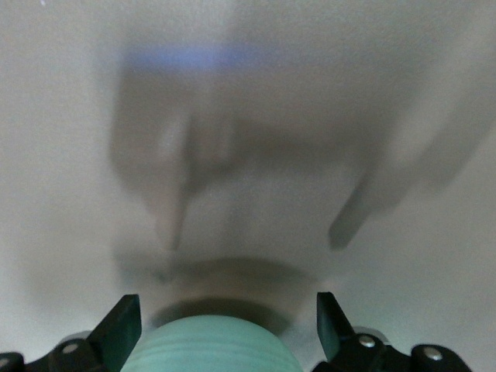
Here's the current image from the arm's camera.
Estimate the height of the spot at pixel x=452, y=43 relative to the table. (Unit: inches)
0.0 inches.
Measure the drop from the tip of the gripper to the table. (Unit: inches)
0.7 inches.
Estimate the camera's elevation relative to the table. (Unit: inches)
4.8 inches.
